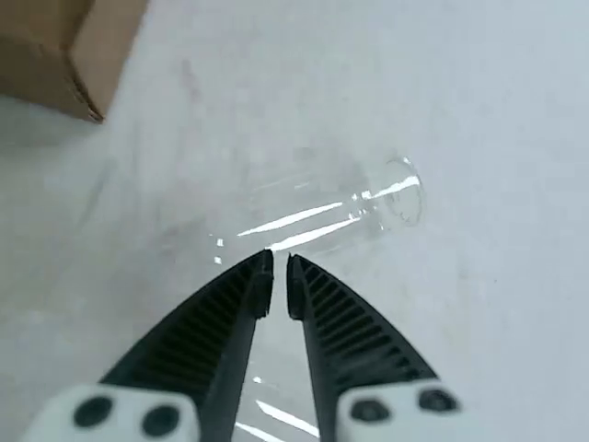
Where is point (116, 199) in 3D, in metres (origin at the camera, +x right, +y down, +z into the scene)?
(-0.085, -0.010, 0.188)

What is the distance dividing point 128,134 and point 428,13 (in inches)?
7.49

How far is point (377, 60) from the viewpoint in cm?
23.8

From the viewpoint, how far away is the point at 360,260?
8.06 inches

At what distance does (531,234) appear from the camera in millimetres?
230

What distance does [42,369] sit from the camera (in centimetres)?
16.6

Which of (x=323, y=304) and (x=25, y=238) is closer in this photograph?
(x=323, y=304)

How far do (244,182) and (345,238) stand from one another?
0.057 m

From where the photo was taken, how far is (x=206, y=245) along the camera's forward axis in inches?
7.50

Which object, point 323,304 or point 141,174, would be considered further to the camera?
point 141,174

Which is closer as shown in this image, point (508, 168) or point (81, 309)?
point (81, 309)

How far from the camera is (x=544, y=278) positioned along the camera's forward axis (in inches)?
8.84

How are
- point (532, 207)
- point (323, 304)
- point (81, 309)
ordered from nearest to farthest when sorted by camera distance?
point (323, 304) < point (81, 309) < point (532, 207)

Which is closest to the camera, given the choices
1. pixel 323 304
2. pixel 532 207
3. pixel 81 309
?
pixel 323 304

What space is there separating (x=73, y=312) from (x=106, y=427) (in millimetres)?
120

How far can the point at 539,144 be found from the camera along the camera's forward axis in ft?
0.811

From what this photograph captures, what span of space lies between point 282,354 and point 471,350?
0.309ft

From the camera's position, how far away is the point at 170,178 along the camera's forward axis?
0.641 feet

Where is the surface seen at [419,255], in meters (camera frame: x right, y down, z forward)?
(0.059, 0.018, 0.212)

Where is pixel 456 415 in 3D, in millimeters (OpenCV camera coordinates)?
(28, 35, 75)

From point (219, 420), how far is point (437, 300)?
0.480 feet

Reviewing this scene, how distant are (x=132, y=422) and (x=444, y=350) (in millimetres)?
165

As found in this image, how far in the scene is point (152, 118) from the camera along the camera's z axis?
0.201 meters
